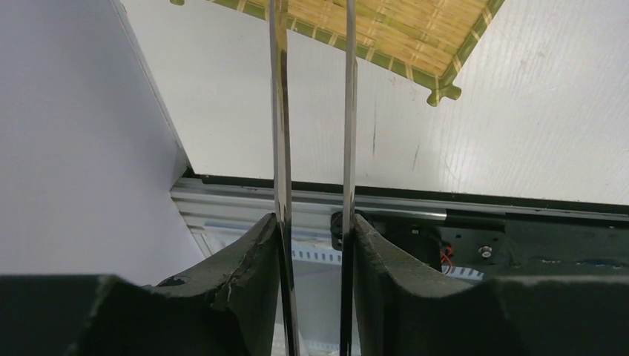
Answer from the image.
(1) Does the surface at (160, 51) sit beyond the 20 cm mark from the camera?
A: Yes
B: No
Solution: A
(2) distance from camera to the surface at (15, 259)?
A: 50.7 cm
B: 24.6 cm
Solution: B
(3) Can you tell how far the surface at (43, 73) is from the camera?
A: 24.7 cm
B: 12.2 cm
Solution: A
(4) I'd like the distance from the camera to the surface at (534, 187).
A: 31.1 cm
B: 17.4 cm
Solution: A
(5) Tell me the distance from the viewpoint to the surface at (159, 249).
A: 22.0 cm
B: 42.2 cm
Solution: B
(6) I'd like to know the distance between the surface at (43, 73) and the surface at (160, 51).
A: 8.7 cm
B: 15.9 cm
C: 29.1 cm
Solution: A
